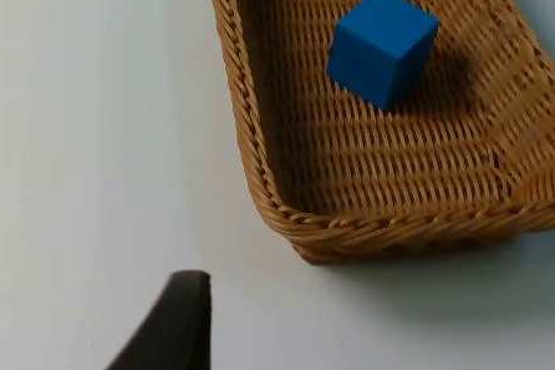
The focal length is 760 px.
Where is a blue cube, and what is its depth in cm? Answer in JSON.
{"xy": [382, 42], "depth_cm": 48.2}
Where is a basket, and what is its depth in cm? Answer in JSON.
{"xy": [487, 157], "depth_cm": 49.2}
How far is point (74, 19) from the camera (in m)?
0.572
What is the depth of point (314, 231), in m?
0.384
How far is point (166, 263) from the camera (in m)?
0.441
